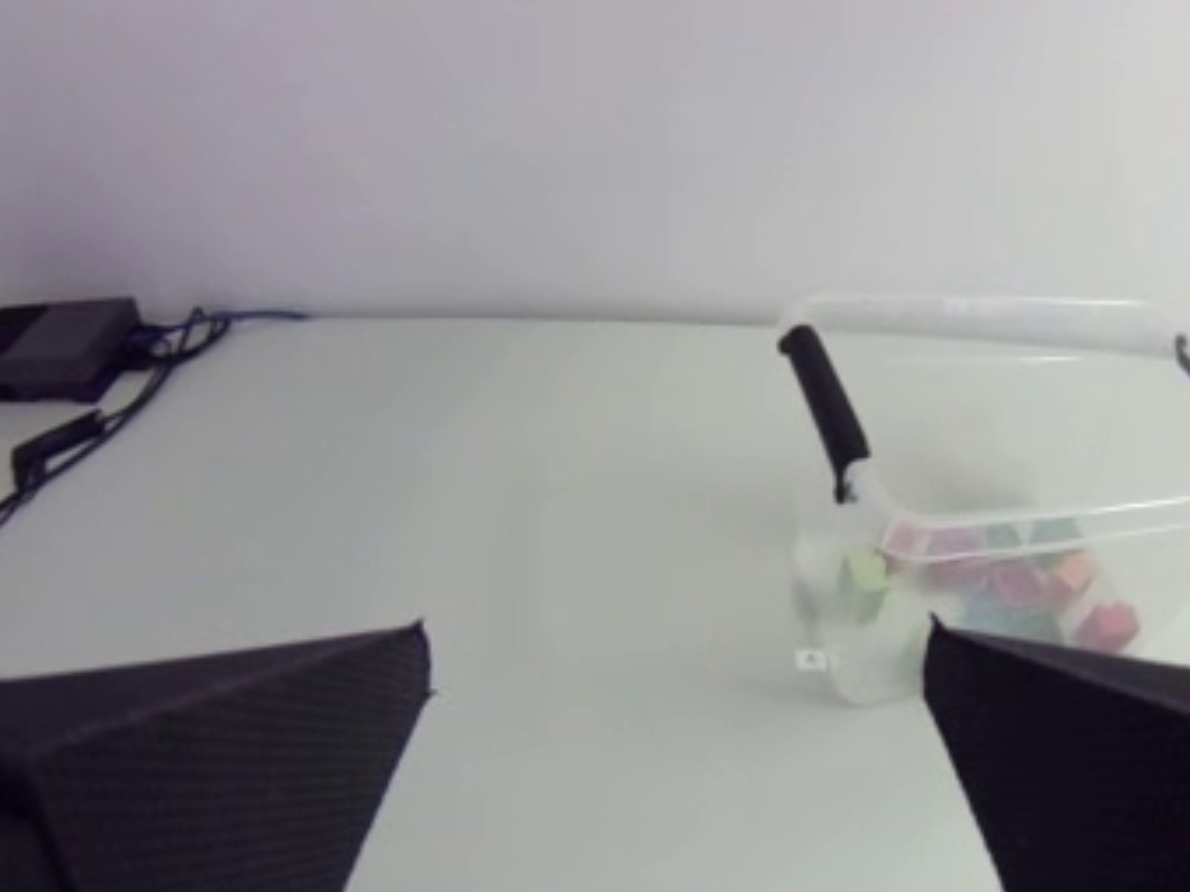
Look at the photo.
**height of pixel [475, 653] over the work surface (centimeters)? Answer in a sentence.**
Pixel [475, 653] is 0.0 centimeters above the work surface.

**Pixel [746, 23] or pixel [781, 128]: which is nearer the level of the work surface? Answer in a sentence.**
Of pixel [746, 23] and pixel [781, 128], pixel [781, 128] is lower.

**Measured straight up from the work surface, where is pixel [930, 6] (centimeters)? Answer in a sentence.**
Relative to the work surface, the height of pixel [930, 6] is 31.7 centimeters.

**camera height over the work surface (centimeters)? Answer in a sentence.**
The camera is 39.8 centimeters above the work surface.

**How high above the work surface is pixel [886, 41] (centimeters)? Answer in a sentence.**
Relative to the work surface, the height of pixel [886, 41] is 28.1 centimeters.

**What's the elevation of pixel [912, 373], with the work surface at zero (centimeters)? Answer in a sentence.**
Pixel [912, 373] is 13.4 centimeters above the work surface.

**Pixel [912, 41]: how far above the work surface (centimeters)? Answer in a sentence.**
Pixel [912, 41] is 28.4 centimeters above the work surface.

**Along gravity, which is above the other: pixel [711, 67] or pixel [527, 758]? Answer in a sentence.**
Of pixel [711, 67] and pixel [527, 758], pixel [711, 67] is higher.

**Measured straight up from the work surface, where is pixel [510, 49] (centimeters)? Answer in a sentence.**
Relative to the work surface, the height of pixel [510, 49] is 26.0 centimeters.

